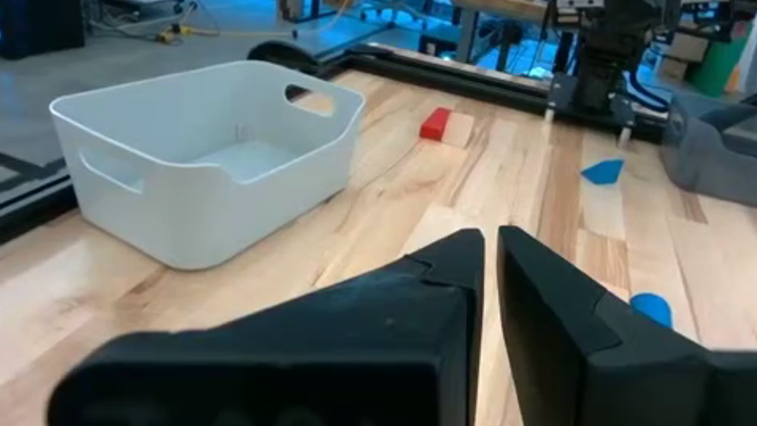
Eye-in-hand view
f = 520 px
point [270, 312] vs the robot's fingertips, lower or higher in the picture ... lower
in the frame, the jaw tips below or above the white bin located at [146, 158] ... below
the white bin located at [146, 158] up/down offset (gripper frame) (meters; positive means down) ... 0.042
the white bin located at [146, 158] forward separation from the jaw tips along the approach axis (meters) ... 0.177
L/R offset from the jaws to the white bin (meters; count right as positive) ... -0.177
